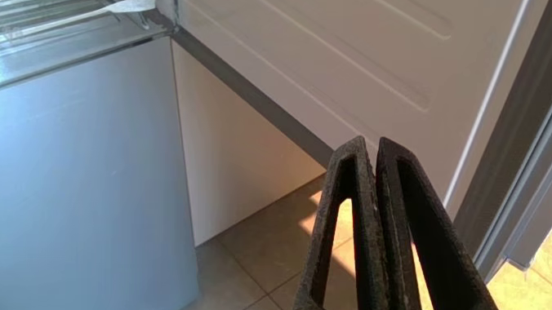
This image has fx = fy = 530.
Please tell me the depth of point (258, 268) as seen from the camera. 130 centimetres.
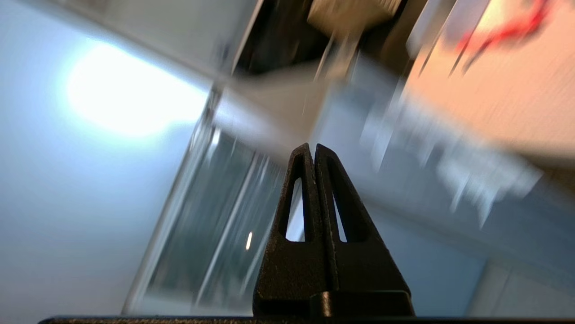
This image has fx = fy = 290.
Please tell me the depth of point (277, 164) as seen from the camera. 86 centimetres.
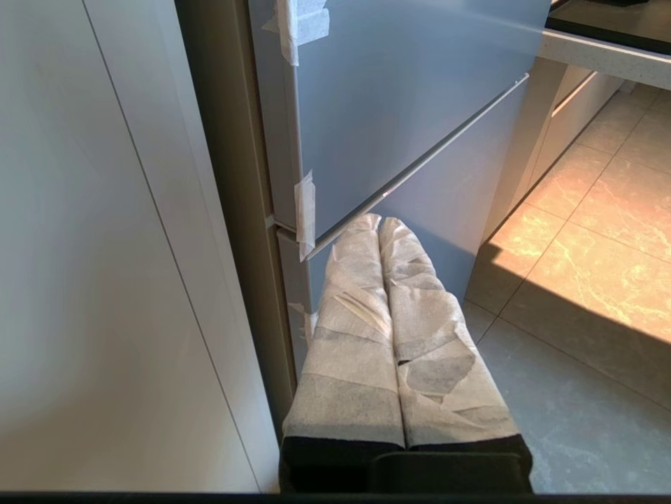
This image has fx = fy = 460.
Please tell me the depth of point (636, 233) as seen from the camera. 164 centimetres.
